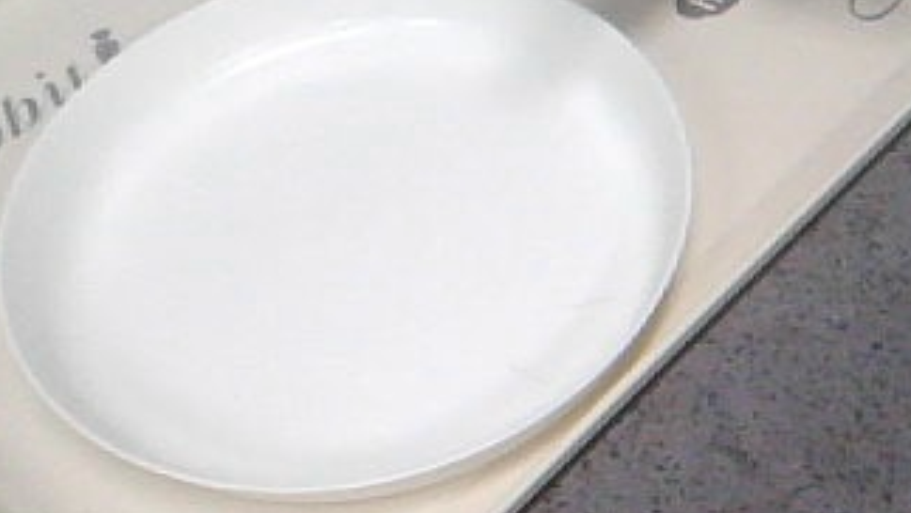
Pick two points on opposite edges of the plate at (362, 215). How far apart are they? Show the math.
Real size ≈ 18.2 cm
Opposite edges: (1, 231), (683, 231)
Size in pixels = 683 - 1 = 682 px
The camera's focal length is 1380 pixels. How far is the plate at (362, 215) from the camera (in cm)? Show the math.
Distance = focal length × real size / size in pixels = 1380 × 18.2 / 682 = 36.8 cm
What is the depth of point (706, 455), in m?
0.342
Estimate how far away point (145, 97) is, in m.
0.406
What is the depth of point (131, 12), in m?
0.445
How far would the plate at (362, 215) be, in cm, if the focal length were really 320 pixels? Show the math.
Distance = focal length × real size / size in pixels = 320 × 18.2 / 682 = 8.5 cm
